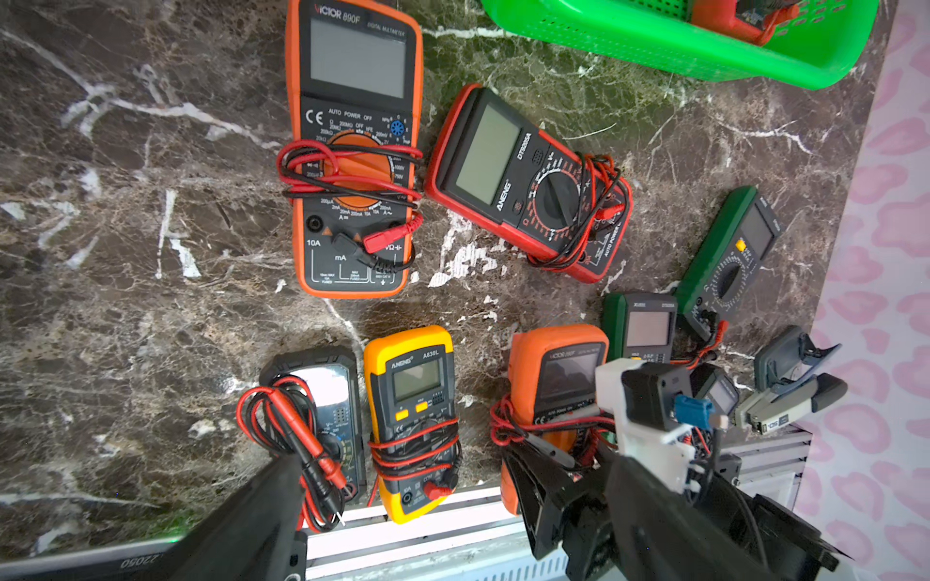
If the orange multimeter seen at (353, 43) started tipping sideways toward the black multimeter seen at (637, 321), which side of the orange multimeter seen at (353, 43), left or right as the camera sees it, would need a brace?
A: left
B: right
B: right
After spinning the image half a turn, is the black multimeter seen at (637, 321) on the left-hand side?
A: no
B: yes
B: yes
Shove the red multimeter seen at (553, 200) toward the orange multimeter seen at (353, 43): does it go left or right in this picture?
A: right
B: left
B: left
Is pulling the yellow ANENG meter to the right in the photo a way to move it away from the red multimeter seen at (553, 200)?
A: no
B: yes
A: no
